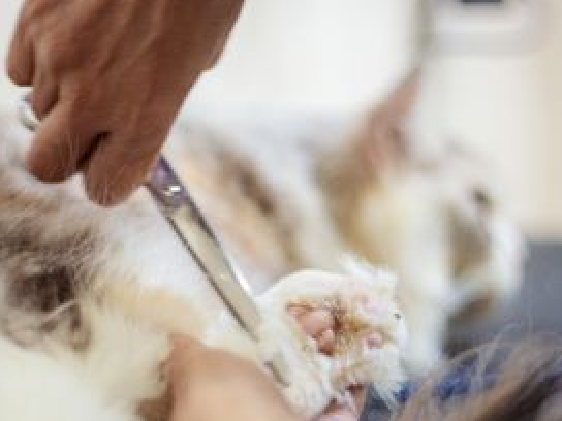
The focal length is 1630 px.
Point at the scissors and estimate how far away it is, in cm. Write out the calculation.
Location: (195, 244)
Endpoints: (25, 95), (288, 382)
Apparent span = √((288 - 25)² + (382 - 95)²) = 389 px
Physical span ≈ 15.0 cm
Distance = focal length · physical span / apparent span = 1630 · 15.0 / 389 = 62.9 cm
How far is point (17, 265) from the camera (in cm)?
60.3
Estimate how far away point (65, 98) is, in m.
0.616
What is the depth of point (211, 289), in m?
0.634
